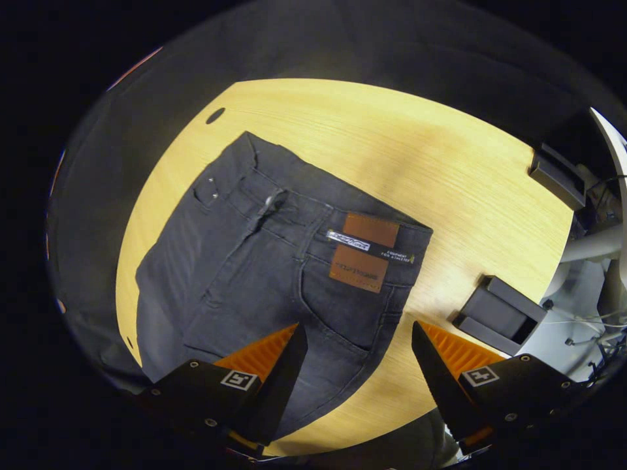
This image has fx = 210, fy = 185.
Checking the surface at (x=319, y=105) against the surface at (x=334, y=287), the one with less depth is the surface at (x=334, y=287).
Checking the surface at (x=302, y=97) against the surface at (x=434, y=358), the one with less depth is the surface at (x=434, y=358).
The range from the camera to the surface at (x=254, y=243) is 217 mm.
From the viewpoint of this photo, the surface at (x=242, y=202) is 241 mm away.
Seen from the camera, the surface at (x=192, y=298) lies at a depth of 241 mm.
The actual distance between the surface at (x=302, y=97) and the surface at (x=242, y=202) is close to 213 mm.
